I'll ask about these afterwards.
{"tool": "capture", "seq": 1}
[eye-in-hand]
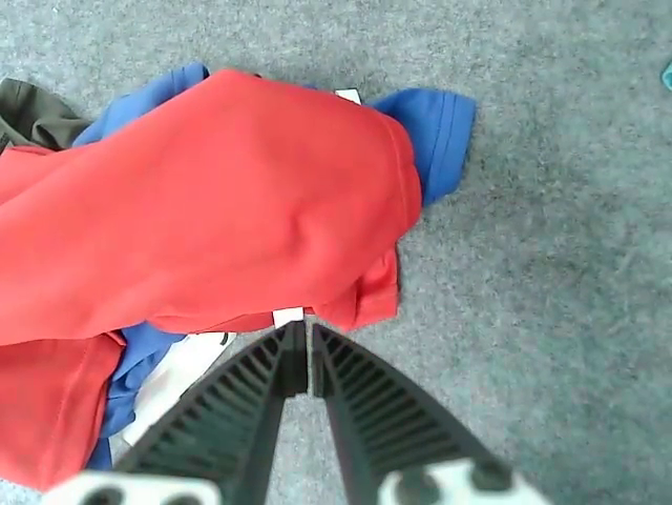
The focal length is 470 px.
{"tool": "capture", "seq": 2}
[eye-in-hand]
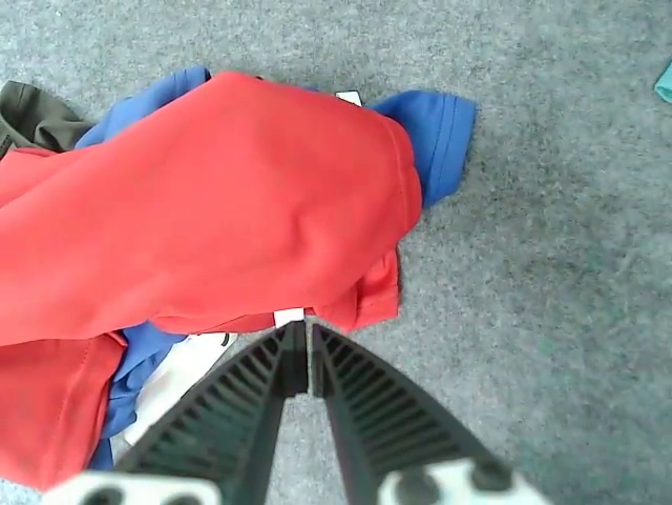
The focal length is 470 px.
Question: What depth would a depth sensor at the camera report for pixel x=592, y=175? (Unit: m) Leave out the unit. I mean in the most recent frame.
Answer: 0.274

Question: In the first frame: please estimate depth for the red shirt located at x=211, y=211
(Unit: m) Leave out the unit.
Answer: 0.198

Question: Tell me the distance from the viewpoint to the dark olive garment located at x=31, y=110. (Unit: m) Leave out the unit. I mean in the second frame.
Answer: 0.313

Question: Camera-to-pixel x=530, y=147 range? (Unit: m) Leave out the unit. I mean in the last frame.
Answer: 0.282

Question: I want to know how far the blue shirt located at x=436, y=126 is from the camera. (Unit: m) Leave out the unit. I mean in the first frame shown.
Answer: 0.278

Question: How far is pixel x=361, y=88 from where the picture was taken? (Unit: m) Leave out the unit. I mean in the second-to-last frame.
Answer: 0.303

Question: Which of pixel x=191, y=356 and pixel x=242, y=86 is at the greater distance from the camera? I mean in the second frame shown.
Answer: pixel x=191, y=356

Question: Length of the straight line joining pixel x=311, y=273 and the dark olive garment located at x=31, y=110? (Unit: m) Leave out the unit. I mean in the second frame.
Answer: 0.232

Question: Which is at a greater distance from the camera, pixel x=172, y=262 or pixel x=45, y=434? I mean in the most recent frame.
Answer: pixel x=45, y=434

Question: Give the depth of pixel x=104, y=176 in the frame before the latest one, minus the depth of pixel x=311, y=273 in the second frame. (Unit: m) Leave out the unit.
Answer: -0.043

